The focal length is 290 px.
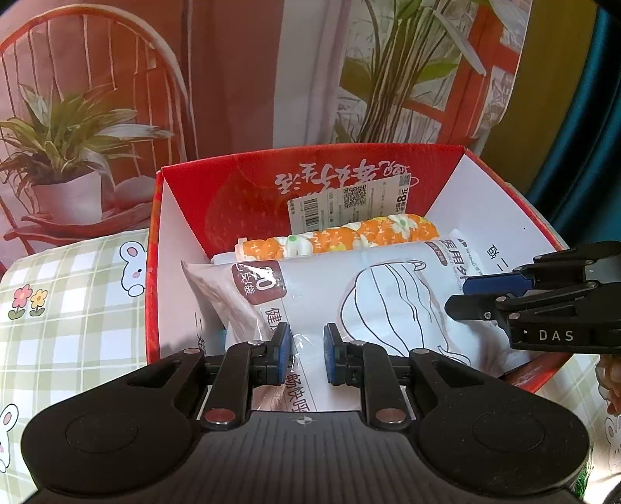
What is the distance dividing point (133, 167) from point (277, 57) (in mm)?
235

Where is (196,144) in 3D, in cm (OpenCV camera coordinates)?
(-14.3, -15.3, 34.2)

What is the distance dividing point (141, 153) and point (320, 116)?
0.818ft

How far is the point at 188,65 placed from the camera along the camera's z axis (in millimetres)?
254

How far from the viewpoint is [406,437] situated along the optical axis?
5.3 cm

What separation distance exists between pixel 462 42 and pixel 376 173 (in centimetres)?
29.0

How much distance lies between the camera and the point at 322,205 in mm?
260

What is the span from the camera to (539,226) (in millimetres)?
190

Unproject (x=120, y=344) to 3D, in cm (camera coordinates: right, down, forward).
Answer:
(-17.2, 7.8, 22.3)

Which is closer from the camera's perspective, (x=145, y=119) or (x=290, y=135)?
(x=145, y=119)

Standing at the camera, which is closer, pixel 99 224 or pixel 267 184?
pixel 267 184

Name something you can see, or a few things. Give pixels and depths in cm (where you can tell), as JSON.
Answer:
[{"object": "orange floral roll", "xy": [342, 236], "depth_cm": 23.0}, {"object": "open red box", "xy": [233, 186], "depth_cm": 21.8}, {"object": "white mask pack", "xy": [388, 302]}]

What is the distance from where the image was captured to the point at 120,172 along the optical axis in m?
0.325

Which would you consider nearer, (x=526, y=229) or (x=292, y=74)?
(x=526, y=229)

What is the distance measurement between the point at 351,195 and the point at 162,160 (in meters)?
0.258

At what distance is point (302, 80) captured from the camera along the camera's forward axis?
32.1cm

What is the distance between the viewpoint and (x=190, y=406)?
0.071 m

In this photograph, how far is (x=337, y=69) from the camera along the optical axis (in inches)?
12.51
